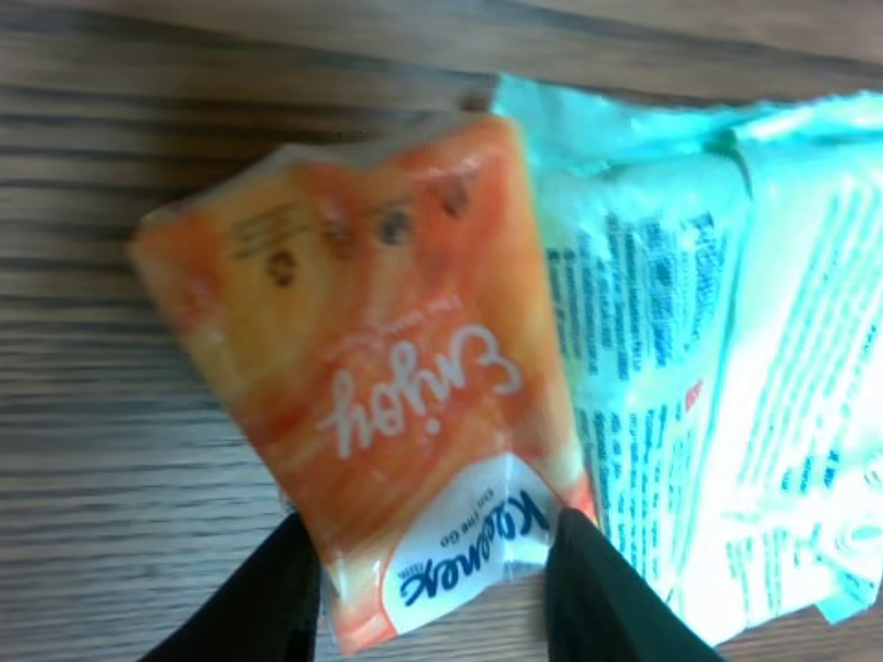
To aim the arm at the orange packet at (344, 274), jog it 0.009 metres to the left and 0.046 metres up.
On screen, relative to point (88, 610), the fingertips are higher.
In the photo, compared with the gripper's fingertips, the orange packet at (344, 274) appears higher.
